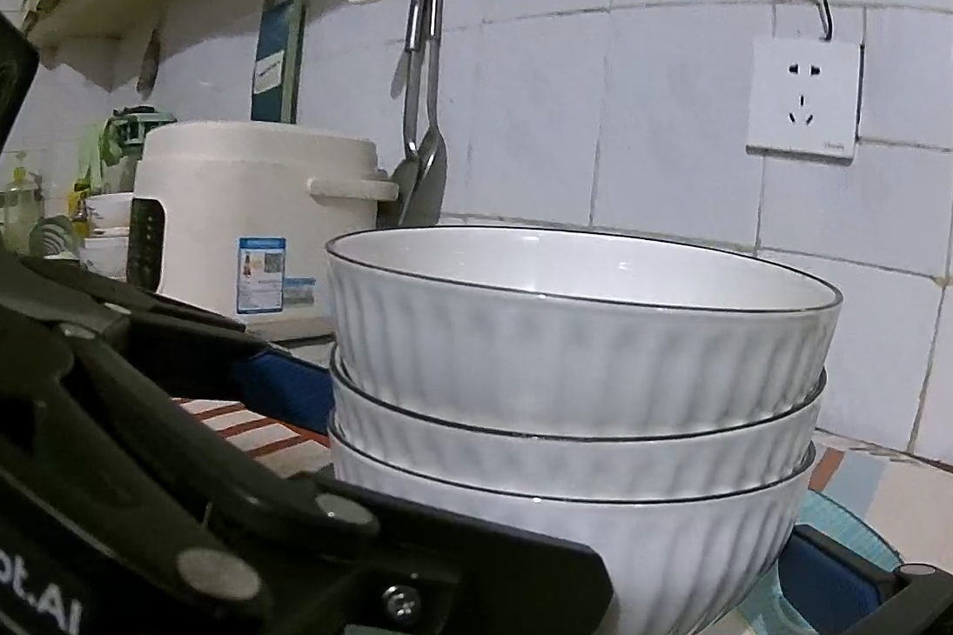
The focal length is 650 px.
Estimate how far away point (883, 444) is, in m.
0.457
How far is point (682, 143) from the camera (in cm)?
50.6
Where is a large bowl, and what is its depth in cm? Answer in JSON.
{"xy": [526, 330], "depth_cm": 8.9}
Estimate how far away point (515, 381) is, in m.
0.092
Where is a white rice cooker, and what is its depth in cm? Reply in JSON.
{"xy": [237, 209], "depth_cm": 49.0}
